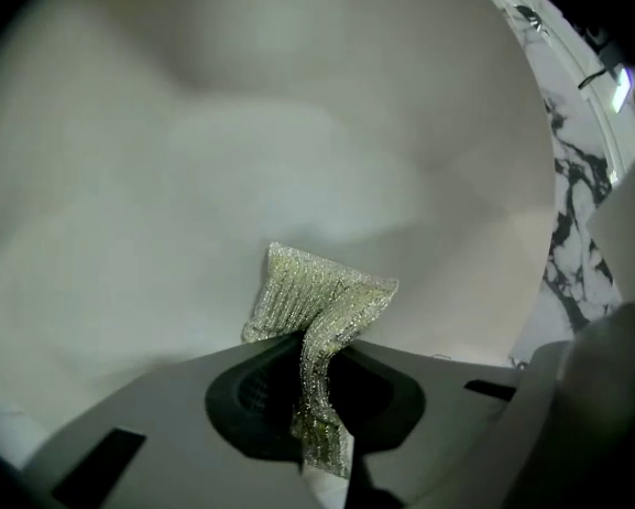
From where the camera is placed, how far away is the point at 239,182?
7.6cm

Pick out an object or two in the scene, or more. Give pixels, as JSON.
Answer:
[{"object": "pale pan floor", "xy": [234, 163]}, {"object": "glittery mesh scrubber", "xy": [320, 306]}]

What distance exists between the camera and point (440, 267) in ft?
0.36

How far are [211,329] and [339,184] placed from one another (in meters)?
0.11

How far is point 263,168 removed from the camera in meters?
0.08

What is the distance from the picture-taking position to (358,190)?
9.3 centimetres

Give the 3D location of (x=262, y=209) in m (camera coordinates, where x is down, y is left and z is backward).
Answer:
(-0.023, 0.028, -0.081)

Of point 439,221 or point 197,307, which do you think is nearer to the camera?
point 197,307

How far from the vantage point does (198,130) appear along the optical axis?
6.4 centimetres

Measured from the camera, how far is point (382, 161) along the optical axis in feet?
0.31

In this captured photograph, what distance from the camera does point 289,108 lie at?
0.245 ft

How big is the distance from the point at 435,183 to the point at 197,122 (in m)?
0.15

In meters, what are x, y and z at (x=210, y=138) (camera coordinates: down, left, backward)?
(-0.061, 0.055, -0.066)

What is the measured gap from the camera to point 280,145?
0.255 feet

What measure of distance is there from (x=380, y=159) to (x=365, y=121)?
0.03 meters

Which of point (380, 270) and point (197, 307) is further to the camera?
point (380, 270)

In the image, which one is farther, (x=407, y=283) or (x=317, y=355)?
(x=407, y=283)

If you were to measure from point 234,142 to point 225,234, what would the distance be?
0.160 ft
